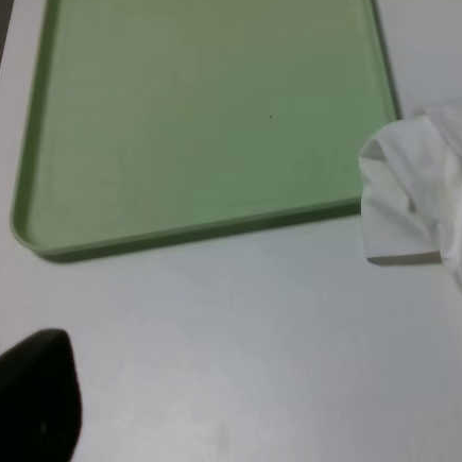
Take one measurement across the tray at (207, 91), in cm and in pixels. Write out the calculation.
Physical span: about 22.7 cm
Edge pixels: (30, 106), (397, 106)
Span in pixels = 397 - 30 = 367 px
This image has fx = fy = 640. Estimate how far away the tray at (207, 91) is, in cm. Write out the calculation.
Depth = focal length * physical span / span in pixels = 640 * 22.7 / 367 = 39.6 cm
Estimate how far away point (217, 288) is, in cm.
34.1
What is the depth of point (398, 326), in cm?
31.3
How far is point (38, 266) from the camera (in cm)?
35.7
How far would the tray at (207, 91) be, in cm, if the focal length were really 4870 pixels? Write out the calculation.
Depth = focal length * physical span / span in pixels = 4870 * 22.7 / 367 = 301.2 cm
